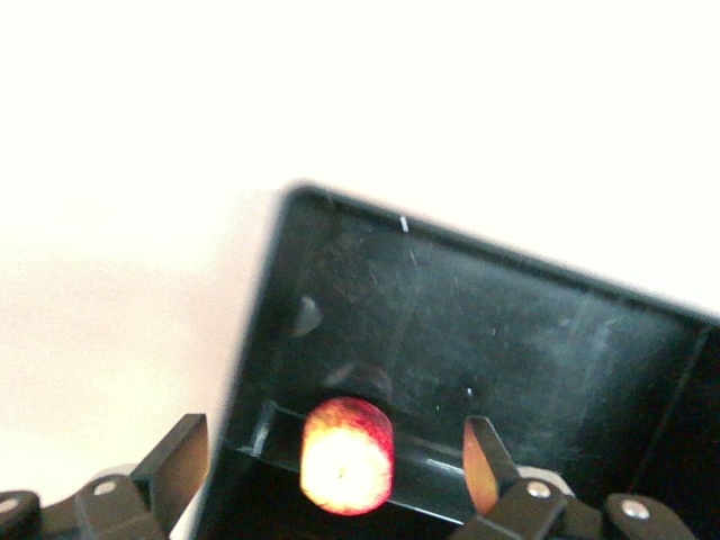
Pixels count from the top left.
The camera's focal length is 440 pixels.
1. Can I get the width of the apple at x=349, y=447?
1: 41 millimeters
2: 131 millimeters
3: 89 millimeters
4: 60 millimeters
4
